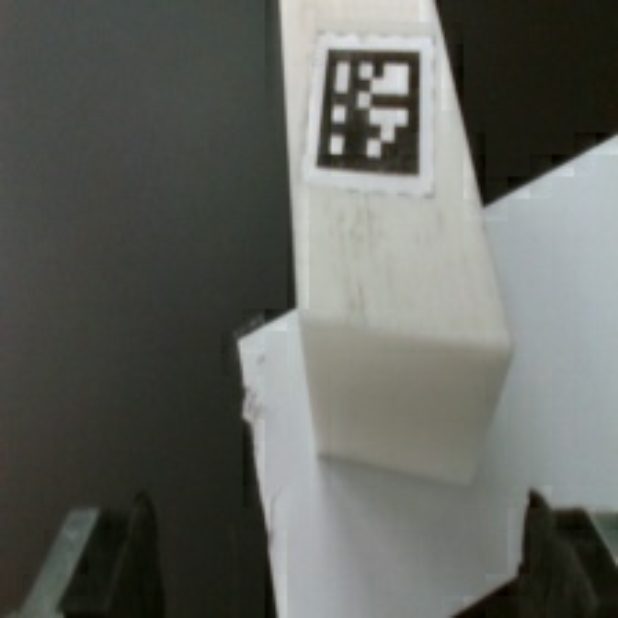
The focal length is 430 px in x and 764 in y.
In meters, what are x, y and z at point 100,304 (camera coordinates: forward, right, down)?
(0.123, -0.060, 0.000)

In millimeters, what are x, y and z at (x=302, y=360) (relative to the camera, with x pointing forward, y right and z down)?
(112, -3, 8)

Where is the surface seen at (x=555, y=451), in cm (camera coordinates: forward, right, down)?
(9.9, 5.5, 1.9)

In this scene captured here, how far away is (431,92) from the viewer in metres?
0.088

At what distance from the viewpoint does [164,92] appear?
147 millimetres

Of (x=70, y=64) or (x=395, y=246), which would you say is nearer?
(x=395, y=246)

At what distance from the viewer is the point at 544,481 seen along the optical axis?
0.320 ft

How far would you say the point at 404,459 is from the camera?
9.7cm

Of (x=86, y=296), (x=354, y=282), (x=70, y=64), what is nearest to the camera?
(x=354, y=282)

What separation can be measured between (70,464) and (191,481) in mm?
31

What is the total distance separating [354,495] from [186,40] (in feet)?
0.358

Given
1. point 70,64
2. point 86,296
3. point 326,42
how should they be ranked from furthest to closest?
1. point 70,64
2. point 86,296
3. point 326,42

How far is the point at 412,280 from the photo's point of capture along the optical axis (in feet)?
0.243

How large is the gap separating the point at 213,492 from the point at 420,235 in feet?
0.194

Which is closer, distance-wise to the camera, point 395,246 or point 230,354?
point 395,246

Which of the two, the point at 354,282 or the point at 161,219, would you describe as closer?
the point at 354,282

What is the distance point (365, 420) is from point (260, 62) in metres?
0.088

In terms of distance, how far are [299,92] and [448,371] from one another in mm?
44

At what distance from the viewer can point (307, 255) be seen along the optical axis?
0.254 feet

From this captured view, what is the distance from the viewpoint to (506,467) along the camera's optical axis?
99mm

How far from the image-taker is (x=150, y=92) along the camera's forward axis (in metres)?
0.148

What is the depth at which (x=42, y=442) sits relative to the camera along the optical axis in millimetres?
111

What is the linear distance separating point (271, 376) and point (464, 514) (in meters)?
0.049
